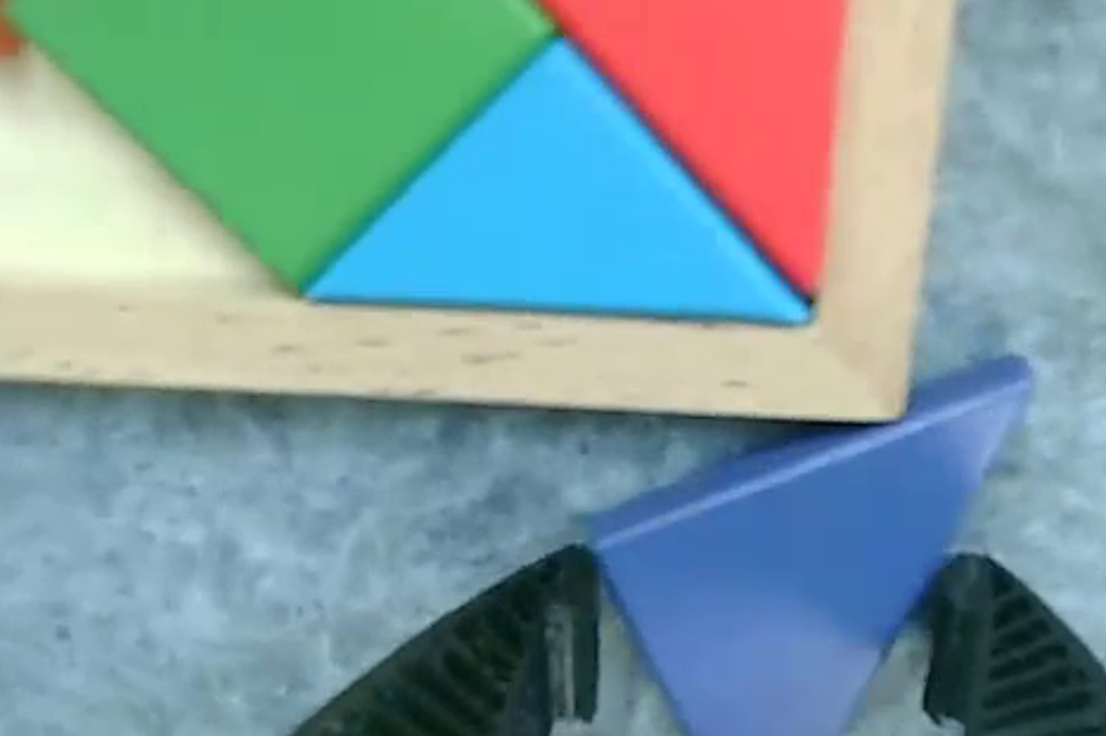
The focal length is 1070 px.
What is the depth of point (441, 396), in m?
0.105
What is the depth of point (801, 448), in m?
0.107
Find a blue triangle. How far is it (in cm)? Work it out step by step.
Location: (557, 207)
Edge pixels: (558, 309), (571, 45)
Apparent size = √((571 - 558)² + (309 - 45)²) = 264 px
Physical size ≈ 2.4 cm
Distance from the camera = focal length × physical size / apparent size = 1070 × 2.4 / 264 = 9.7 cm
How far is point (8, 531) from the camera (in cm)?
12.1
